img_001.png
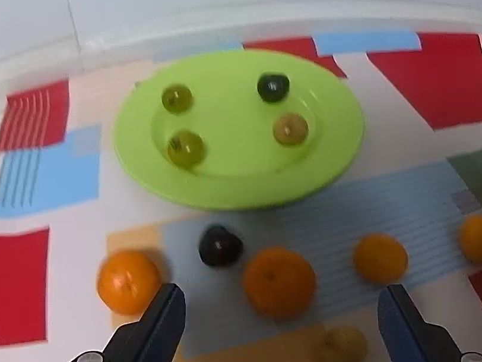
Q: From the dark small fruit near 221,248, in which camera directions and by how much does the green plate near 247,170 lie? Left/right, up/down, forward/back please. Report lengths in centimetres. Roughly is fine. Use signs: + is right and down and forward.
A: 1, -5, 6
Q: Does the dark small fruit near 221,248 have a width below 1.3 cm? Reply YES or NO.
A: NO.
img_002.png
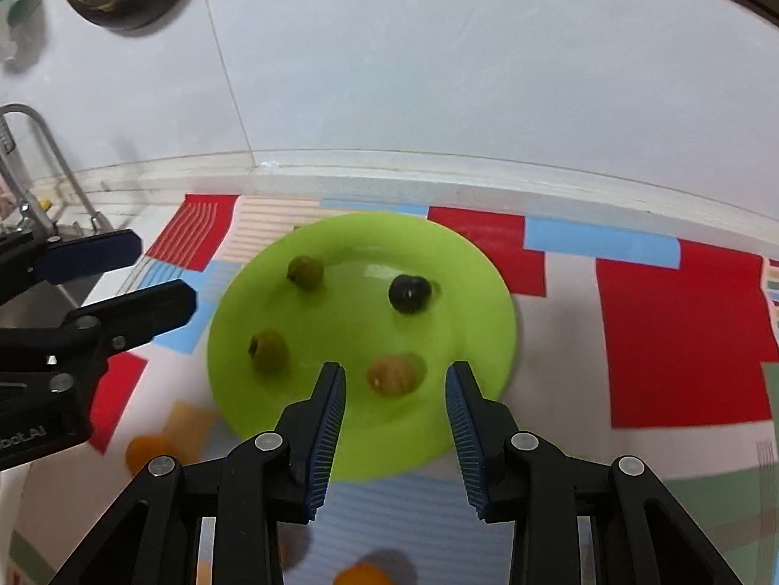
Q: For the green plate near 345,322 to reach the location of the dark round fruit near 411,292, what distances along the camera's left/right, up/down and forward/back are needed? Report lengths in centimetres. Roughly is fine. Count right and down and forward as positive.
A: 5, -2, -2
